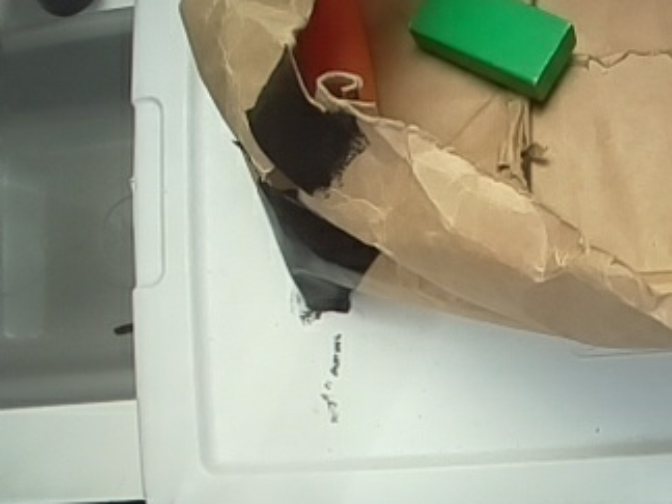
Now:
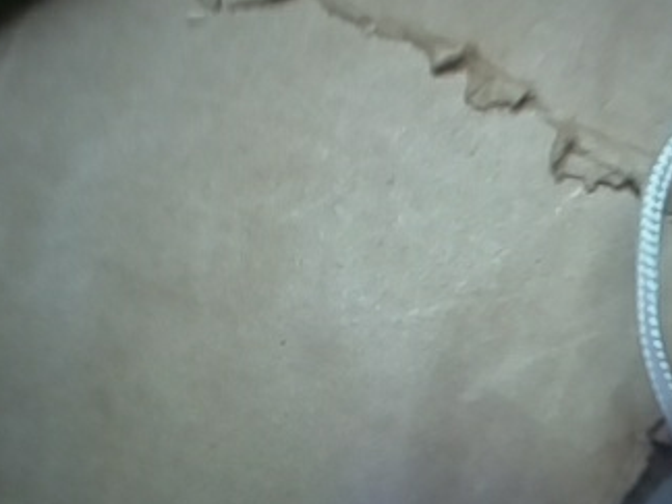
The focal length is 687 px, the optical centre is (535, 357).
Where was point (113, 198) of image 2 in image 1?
[607, 125]
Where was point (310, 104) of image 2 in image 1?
[645, 80]
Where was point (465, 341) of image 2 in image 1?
out of view
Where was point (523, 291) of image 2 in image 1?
out of view
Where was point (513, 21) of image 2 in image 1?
out of view
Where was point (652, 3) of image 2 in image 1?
out of view
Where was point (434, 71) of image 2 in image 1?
out of view
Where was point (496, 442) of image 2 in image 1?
out of view
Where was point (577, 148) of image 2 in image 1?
out of view
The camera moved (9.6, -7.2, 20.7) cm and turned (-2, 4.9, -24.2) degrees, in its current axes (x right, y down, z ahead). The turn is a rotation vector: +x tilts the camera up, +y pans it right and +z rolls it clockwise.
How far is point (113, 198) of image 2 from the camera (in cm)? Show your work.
Match in image 1: (607, 125)
Lens distortion: too large to triangulate
Depth by eye ~ 7.8 cm
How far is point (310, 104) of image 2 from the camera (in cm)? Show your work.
Match in image 1: (645, 80)
Lens distortion: small
Corrected for the turn = (645, 80) rotated by (2, -4.9, 24.2) degrees = (696, 115)
Parallax in x = 696 - 310 = 386 px
Pixels from centre = 696 - 535 = 161 px
Depth = (focal length * move right - pixels from centre * move ahead) / parallax = (687 * 9.6 - 161 * 20.7) / 386 = (6595.2 - 3332.7) / 386 = 3262.5 / 386 = 8.5 cm
